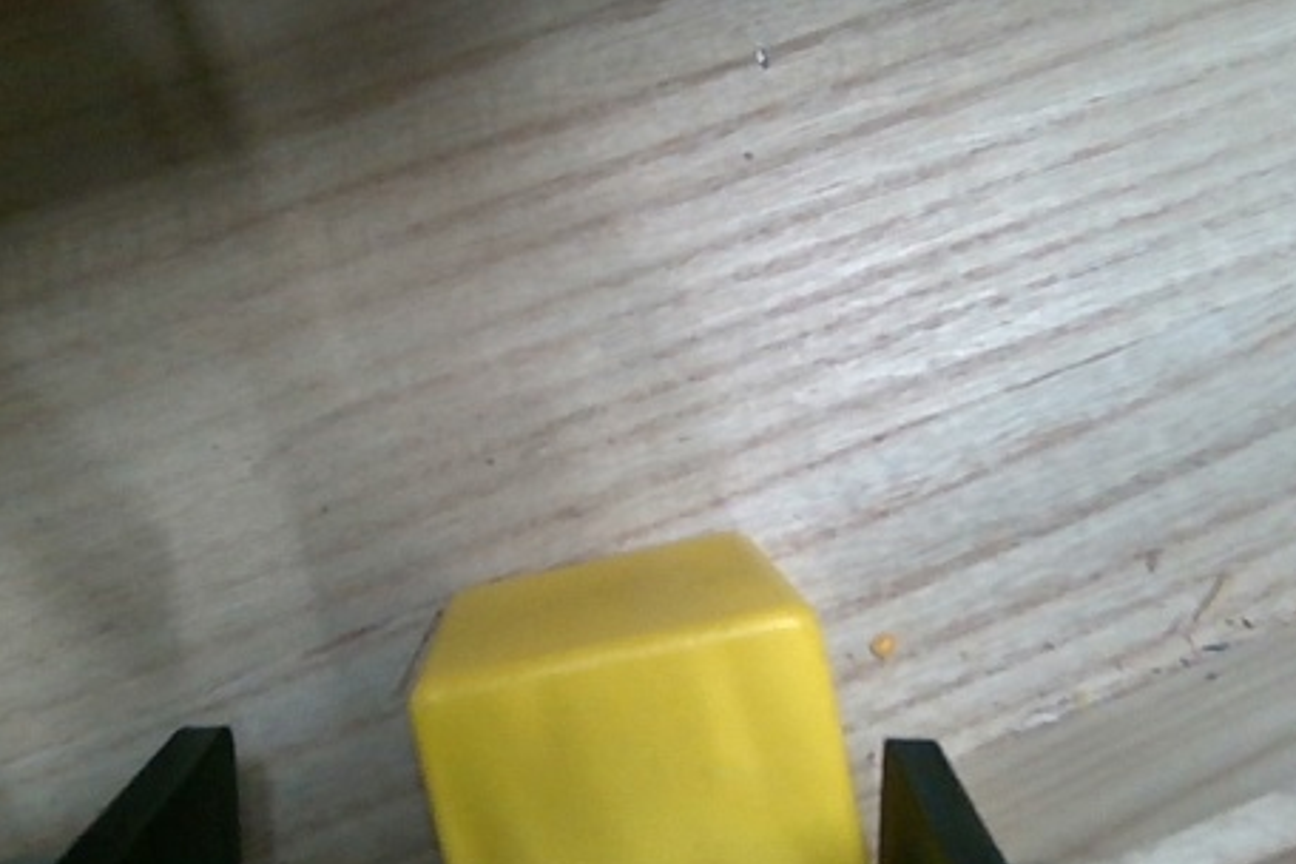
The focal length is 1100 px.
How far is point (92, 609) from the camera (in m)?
0.17
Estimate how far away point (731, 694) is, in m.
0.13
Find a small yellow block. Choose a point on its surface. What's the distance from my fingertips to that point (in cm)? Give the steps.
Where the fingertips would meet: at (568, 762), depth ≈ 16.4 cm
Small yellow block: at (623, 714), depth ≈ 12.8 cm
Forward = object depth - fingertip depth = 12.8 - 16.4 = -3.6 cm
Right of the fingertips ≈ 0.9 cm
Down from the fingertips ≈ -1.9 cm
Distance = √(forward² + right² + down²) = √((-3.6)² + 0.9² + (-1.9)²) = 4.2 cm
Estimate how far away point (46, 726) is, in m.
0.17
